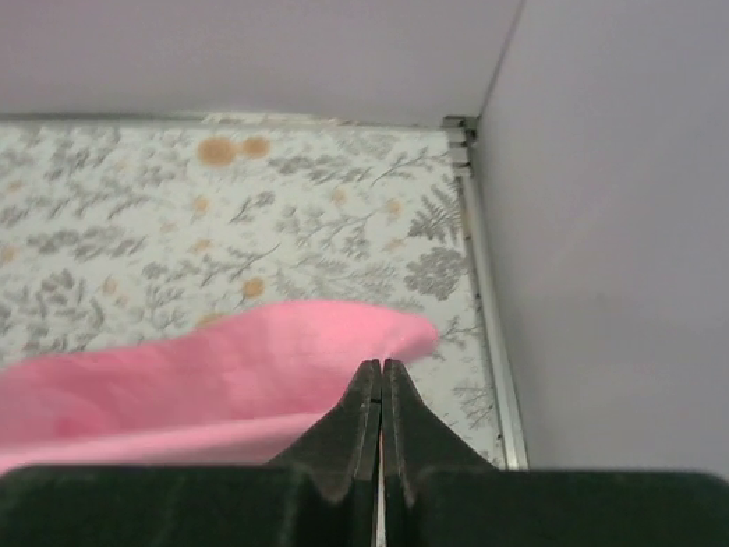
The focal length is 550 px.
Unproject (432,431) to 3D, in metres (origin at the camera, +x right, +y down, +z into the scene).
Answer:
(0.012, 0.027, 0.093)

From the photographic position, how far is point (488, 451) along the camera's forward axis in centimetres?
47.1

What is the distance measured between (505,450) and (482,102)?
381 mm

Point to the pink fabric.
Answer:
(193, 373)

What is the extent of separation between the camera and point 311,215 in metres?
0.562

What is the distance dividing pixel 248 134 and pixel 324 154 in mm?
83

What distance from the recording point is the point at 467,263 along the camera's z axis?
55.8 cm

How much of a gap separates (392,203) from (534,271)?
168 millimetres

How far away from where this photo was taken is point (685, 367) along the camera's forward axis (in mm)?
298

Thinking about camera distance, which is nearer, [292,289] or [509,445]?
[509,445]

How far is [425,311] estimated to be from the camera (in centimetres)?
52.6

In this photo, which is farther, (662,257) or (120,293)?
(120,293)

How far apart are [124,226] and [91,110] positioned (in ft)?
0.500

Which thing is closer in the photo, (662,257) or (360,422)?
(360,422)

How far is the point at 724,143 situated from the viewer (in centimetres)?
27.3

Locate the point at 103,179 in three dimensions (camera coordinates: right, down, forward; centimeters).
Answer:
(-25.9, -9.3, 55.8)

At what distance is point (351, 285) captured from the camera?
0.532m

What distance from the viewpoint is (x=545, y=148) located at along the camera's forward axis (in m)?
0.468
